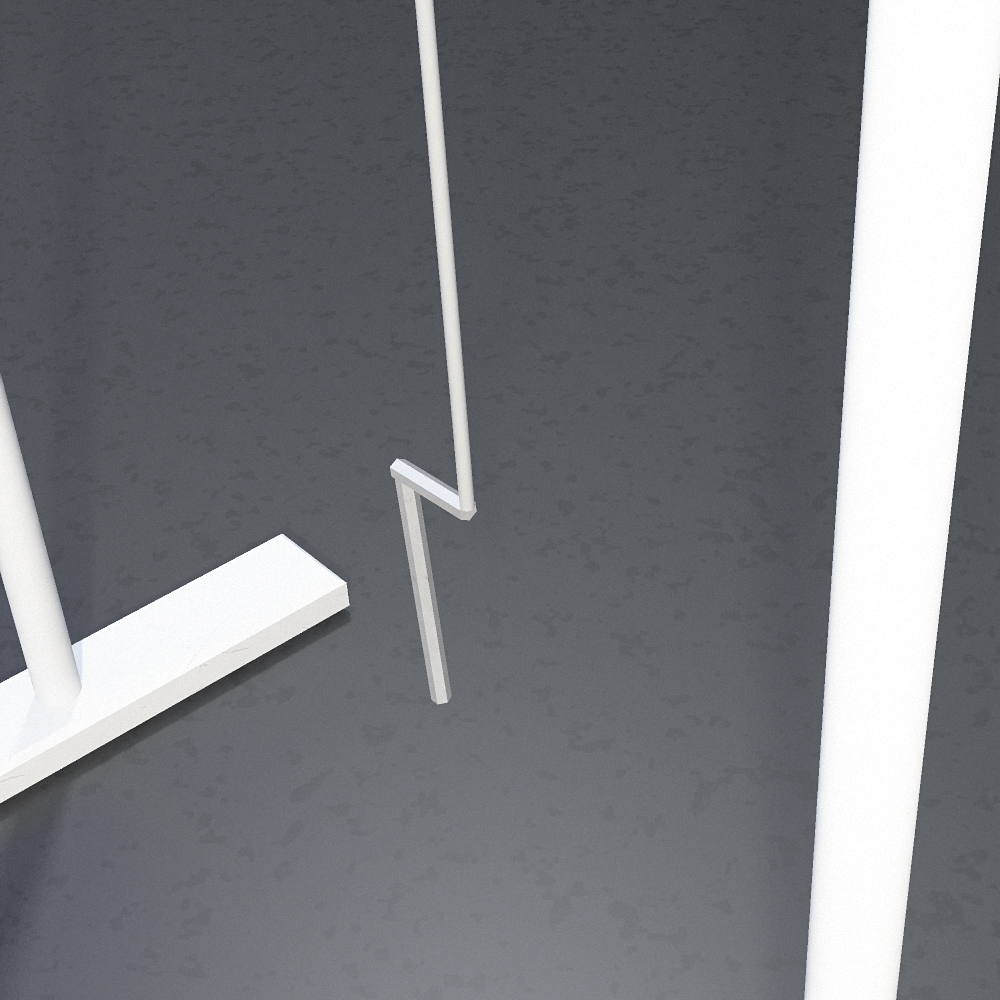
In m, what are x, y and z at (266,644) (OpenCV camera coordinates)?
(-0.062, 0.038, 0.495)

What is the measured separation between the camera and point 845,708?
207 mm

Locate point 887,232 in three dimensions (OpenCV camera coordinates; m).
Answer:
(0.035, -0.024, 0.170)

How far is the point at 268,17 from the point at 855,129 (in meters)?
0.283

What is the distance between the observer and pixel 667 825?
441 mm

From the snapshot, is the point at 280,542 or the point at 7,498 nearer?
the point at 7,498

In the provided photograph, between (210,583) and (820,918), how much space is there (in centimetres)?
30.1

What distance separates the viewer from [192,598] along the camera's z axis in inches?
19.69

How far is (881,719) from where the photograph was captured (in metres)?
0.205

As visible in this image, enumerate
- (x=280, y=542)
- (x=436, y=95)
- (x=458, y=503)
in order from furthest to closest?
(x=280, y=542)
(x=458, y=503)
(x=436, y=95)

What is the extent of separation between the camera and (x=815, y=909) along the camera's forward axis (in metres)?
0.231

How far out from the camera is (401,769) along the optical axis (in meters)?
0.461

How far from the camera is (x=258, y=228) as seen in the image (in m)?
0.688

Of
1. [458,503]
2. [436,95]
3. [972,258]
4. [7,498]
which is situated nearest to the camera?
[972,258]

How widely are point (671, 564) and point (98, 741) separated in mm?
163

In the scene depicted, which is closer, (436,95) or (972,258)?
(972,258)

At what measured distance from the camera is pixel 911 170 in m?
0.165

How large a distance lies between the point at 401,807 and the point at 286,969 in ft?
0.175

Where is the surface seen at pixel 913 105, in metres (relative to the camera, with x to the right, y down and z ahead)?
(0.036, -0.034, 0.162)

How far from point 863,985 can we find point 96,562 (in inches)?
13.57

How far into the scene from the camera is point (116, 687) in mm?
473

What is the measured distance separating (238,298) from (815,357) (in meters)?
0.200
